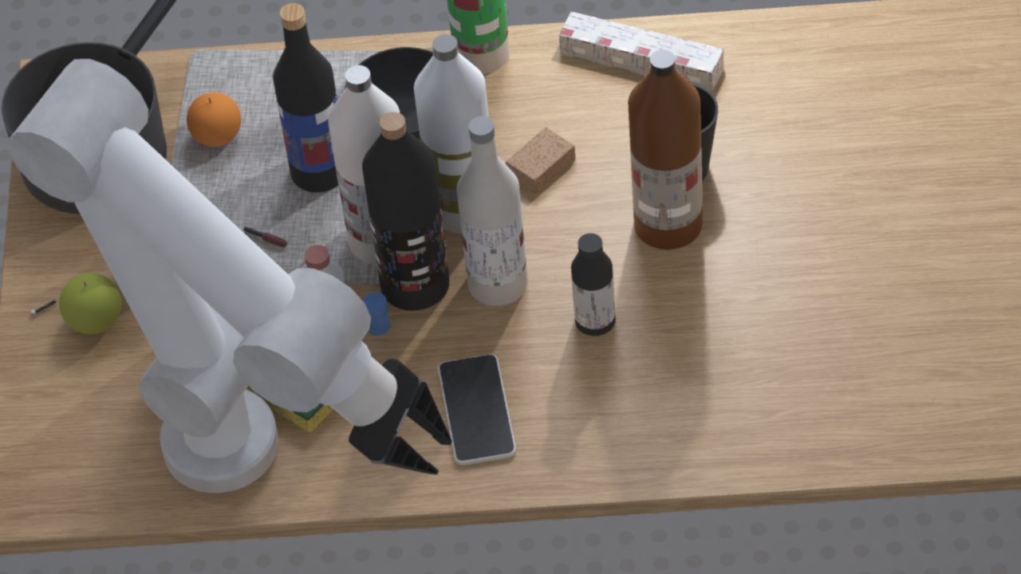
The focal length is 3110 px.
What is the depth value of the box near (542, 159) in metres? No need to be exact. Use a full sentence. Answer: The depth of the box near (542, 159) is 4.0 m.
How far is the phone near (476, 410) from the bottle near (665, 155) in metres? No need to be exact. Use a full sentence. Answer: The segment joining the phone near (476, 410) and the bottle near (665, 155) has a length of 0.4 m.
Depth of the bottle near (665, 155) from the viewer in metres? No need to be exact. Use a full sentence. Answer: From where the picture was taken, the bottle near (665, 155) is about 3.8 m away.
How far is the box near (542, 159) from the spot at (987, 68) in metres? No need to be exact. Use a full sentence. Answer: The actual distance between the box near (542, 159) and the spot at (987, 68) is close to 0.6 m.
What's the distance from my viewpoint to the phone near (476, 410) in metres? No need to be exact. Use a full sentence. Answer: The phone near (476, 410) appears at a camera distance of 3.8 m.
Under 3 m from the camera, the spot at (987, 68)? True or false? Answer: false
